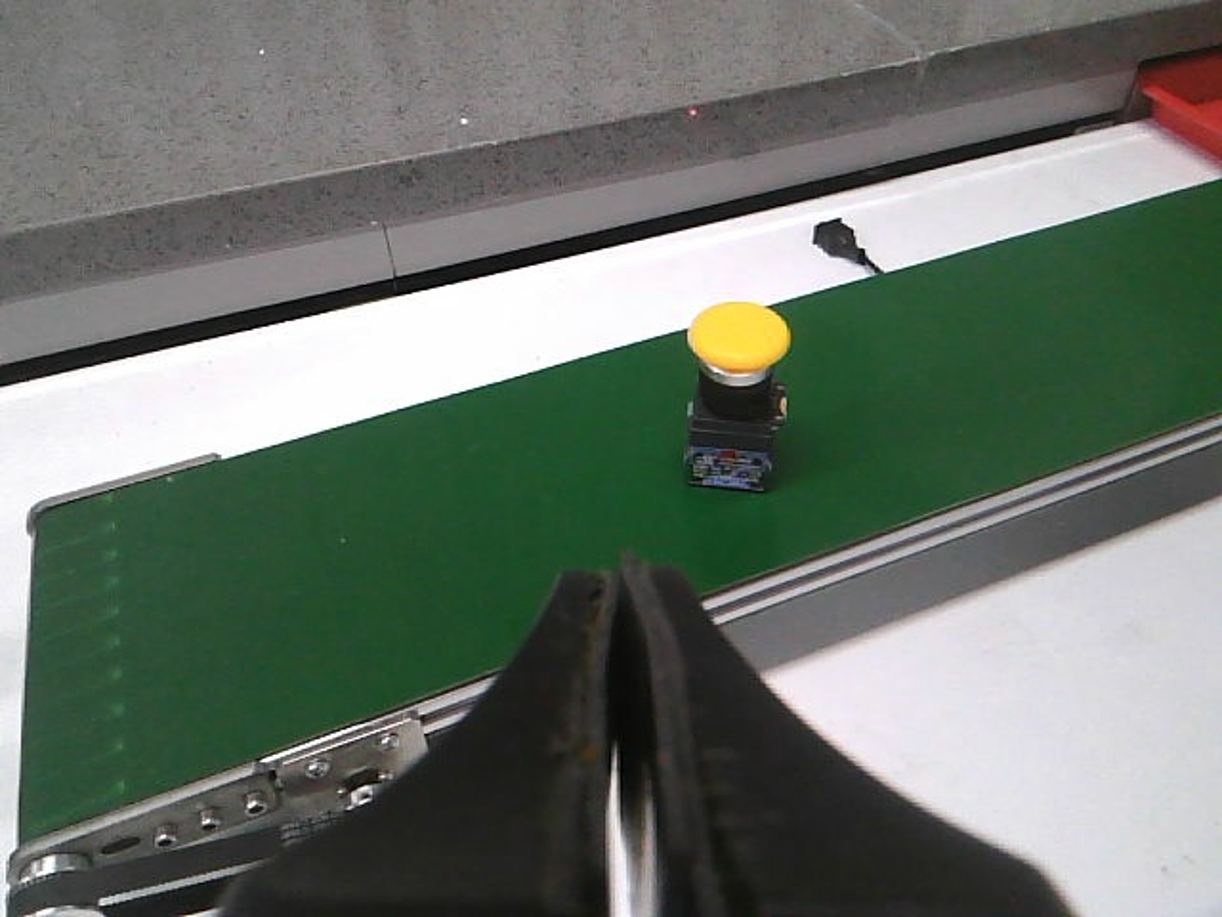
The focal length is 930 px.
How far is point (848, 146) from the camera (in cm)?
66.8
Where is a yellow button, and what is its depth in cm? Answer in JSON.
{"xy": [732, 335], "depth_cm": 34.2}
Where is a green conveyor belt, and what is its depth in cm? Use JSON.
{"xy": [239, 606], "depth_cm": 36.0}
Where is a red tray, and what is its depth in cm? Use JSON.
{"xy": [1180, 86], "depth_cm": 74.2}
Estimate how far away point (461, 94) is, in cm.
60.5
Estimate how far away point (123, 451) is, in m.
0.516
